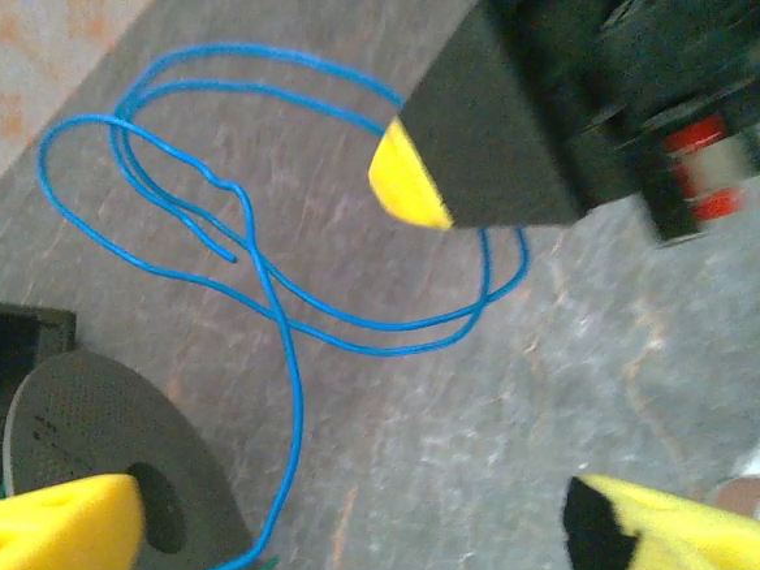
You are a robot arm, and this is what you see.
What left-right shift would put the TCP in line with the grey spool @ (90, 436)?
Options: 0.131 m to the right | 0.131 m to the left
0.131 m to the left
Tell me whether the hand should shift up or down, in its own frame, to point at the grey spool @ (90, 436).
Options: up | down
down
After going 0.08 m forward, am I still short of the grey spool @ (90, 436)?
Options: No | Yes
Yes
